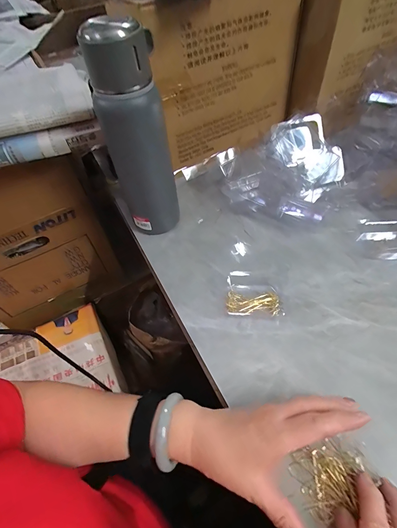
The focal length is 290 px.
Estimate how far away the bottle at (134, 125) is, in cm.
41.6
